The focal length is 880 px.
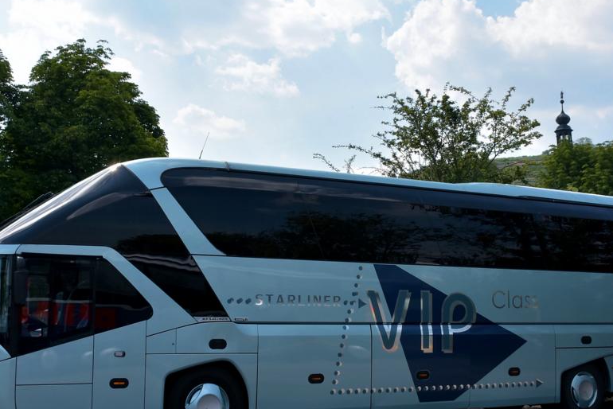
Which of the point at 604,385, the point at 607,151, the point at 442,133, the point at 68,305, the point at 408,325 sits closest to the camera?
the point at 68,305

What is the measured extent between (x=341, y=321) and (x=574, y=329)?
472 centimetres

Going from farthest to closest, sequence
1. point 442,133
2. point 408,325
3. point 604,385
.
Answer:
1. point 442,133
2. point 604,385
3. point 408,325

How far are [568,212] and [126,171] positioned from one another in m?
7.84

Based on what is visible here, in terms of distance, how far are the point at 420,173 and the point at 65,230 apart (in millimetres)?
19044

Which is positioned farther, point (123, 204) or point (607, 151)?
point (607, 151)

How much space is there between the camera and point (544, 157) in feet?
228

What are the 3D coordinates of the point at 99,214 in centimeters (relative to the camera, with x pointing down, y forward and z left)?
(12, 1103, 258)

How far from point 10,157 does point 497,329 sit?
3204cm

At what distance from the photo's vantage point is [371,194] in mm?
13039

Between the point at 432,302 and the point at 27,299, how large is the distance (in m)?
5.78

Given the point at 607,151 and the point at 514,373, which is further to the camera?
the point at 607,151

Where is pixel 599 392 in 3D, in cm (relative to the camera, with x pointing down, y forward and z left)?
(324, 1509, -504)

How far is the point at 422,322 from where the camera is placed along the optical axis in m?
12.9

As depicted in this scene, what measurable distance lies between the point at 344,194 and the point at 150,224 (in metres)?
3.01

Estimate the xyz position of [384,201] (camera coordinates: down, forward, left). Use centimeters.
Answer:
(-4, 1312, -115)

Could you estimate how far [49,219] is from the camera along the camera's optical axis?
10.9 m

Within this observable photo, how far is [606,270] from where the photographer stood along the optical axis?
1518 centimetres

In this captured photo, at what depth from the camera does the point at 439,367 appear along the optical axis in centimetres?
1300

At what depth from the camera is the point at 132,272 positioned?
1102cm

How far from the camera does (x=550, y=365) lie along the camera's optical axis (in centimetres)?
1433

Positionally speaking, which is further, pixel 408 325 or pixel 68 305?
pixel 408 325

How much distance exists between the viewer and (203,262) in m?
11.4
